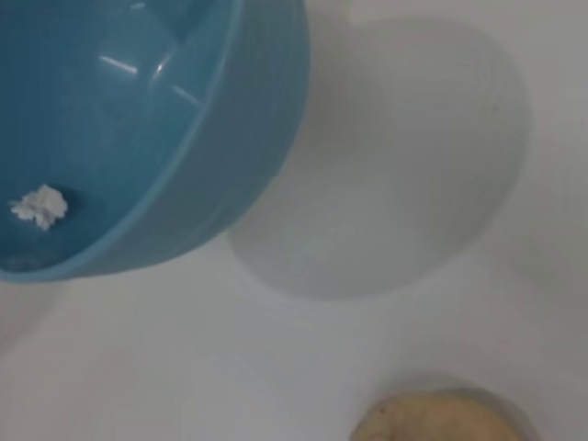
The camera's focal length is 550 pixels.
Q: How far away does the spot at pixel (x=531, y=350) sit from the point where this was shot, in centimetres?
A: ~20.9 centimetres
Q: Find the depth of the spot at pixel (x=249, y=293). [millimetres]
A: ~271 millimetres
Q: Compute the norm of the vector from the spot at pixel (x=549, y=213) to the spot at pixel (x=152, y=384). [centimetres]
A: ~19.6 centimetres
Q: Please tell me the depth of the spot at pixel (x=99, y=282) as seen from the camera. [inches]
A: ~12.3 inches
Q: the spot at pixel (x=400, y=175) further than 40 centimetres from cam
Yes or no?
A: no
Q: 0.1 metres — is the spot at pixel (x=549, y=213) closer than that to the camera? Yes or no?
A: no
